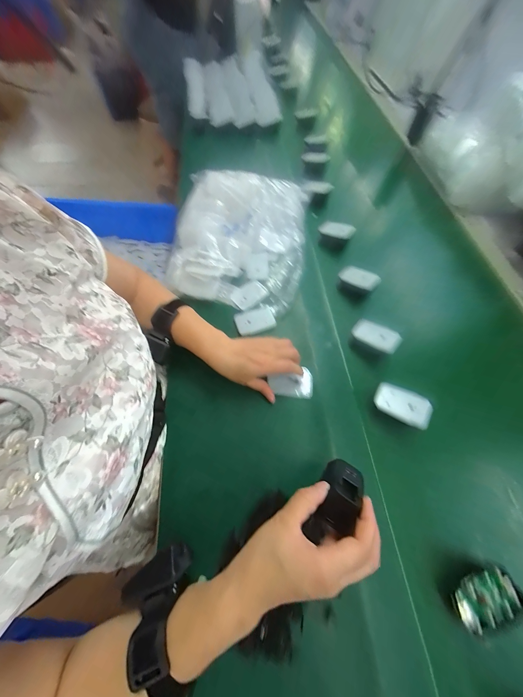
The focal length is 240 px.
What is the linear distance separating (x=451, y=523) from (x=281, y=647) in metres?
0.28

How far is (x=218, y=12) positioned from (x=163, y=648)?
1.53 metres

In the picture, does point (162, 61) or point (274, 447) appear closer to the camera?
point (274, 447)

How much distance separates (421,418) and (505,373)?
31.6cm

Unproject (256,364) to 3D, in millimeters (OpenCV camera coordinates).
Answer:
(-7, 23, 340)

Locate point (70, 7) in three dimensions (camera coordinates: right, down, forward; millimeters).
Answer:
(-1020, -1826, 1269)

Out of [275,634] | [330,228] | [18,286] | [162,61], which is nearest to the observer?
[18,286]

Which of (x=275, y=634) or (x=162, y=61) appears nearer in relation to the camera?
(x=275, y=634)

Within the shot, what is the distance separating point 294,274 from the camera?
0.44m

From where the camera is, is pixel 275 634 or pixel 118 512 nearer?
pixel 118 512

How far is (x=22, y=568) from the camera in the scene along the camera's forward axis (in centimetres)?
15.0

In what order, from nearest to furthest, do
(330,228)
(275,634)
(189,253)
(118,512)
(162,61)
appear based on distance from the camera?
(118,512)
(275,634)
(189,253)
(330,228)
(162,61)

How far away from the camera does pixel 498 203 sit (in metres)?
0.51

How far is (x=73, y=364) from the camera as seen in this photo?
0.18 meters

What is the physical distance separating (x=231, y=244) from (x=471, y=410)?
0.66 meters

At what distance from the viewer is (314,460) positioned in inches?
13.81

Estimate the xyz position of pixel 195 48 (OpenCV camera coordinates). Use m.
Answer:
(-0.217, -0.981, 0.775)

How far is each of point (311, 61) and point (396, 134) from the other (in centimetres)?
97.1

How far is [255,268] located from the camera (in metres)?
0.48

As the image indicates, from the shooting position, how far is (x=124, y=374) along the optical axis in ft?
0.75

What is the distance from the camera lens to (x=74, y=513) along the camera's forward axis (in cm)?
16.8

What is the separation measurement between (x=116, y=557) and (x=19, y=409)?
1.107ft

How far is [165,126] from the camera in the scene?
3.350 feet
